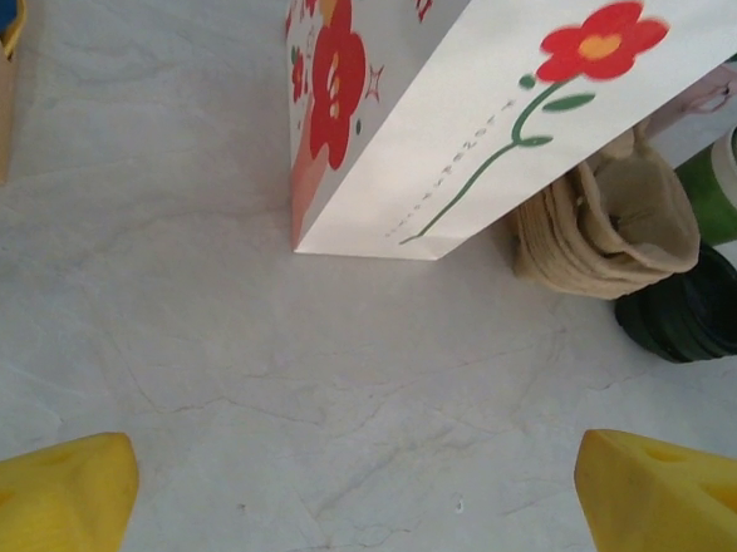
- sensor-to-point <48, 353> distance: 257 mm
- point <407, 461> z-depth: 311 mm
- less depth (point <574, 339> vs point <165, 435>): point <165, 435>
